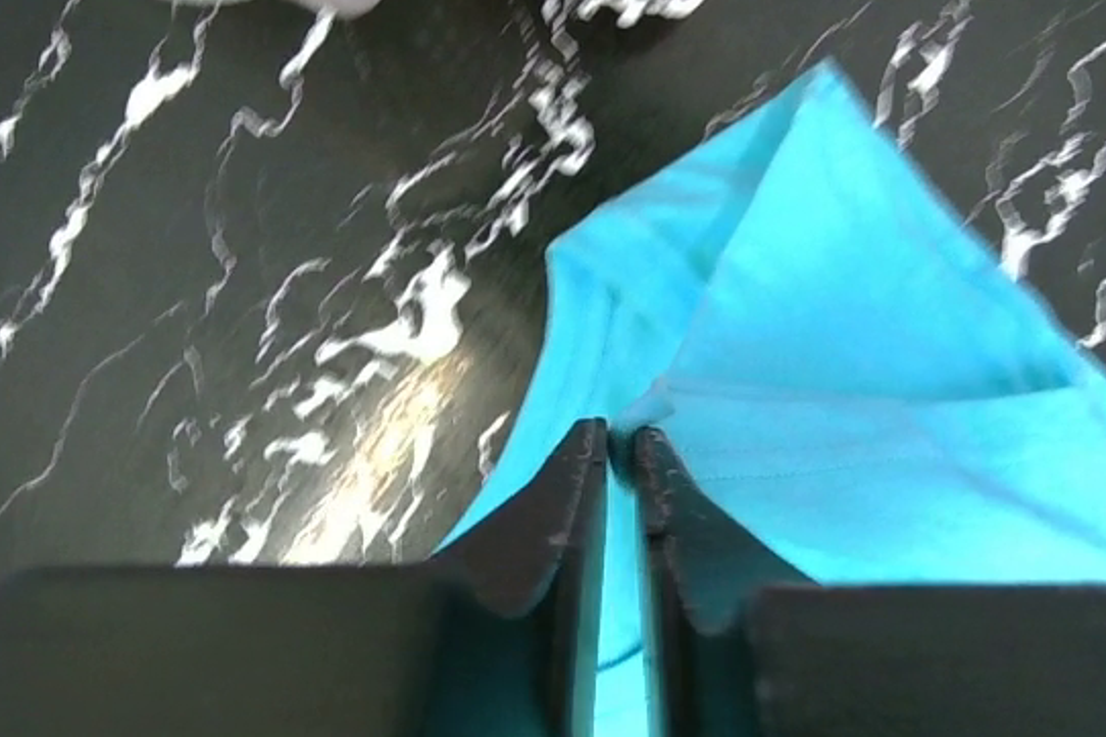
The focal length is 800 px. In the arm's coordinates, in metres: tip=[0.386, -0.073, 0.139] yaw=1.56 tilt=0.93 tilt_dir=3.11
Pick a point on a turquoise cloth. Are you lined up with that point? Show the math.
Turquoise cloth: pixel (782, 305)
Going straight down, the gripper lands at: (611, 428)
Error right in the picture ~ 0.059 m
Error up in the picture ~ 0.043 m
Picture right, in the arm's axes = (cos(yaw), sin(yaw)) = (cos(1.56), sin(1.56)) = (0.011, 1.000)
Picture up, in the arm's axes = (-sin(yaw), cos(yaw)) = (-1.000, 0.011)
Move = error right * picture right + error up * picture up = 0.059 * (0.011, 1.000) + 0.043 * (-1.000, 0.011) = (-0.042, 0.059) m
Goal = tip + move = (0.386, -0.073) + (-0.042, 0.059) = (0.344, -0.014) m
Distance to move = sqrt((-0.042)**2 + 0.059**2) = 0.072 m
Lined up (within 0.02 m)? 0.072 >= 0.02, so no
